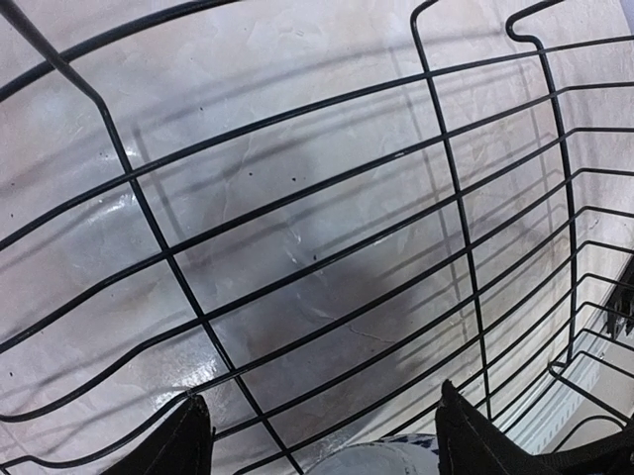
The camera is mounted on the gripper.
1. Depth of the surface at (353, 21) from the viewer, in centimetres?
13.5 centimetres
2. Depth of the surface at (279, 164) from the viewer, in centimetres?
13.6 centimetres
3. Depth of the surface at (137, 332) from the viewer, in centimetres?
12.6 centimetres
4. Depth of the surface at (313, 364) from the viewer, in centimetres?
15.8 centimetres
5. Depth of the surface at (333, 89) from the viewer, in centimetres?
13.8 centimetres
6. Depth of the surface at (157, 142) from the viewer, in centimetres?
11.7 centimetres
